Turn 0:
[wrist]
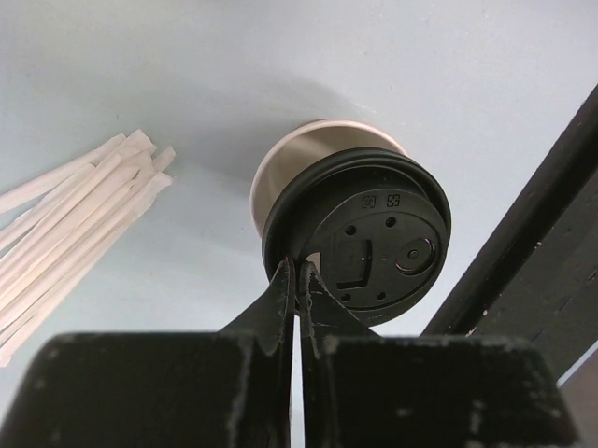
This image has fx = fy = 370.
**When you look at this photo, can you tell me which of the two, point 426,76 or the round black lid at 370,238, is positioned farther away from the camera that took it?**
point 426,76

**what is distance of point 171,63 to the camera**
0.240 metres

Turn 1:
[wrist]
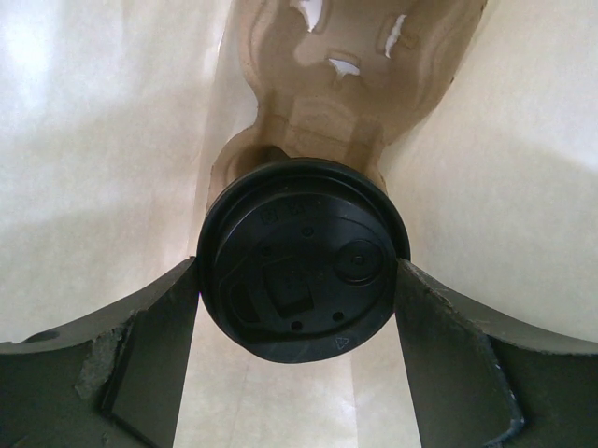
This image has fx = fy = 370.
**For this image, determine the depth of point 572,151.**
0.200 metres

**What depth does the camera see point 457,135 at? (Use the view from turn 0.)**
0.266 metres

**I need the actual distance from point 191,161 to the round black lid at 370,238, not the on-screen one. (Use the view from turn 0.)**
0.168 metres

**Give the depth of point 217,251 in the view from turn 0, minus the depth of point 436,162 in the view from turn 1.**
0.077 metres

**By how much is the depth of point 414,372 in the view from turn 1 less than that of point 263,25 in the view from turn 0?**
0.111 metres

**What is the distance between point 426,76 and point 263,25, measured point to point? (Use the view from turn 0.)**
0.114 metres

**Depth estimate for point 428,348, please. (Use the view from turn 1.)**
0.109 metres

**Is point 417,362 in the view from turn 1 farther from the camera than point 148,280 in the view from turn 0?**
nope

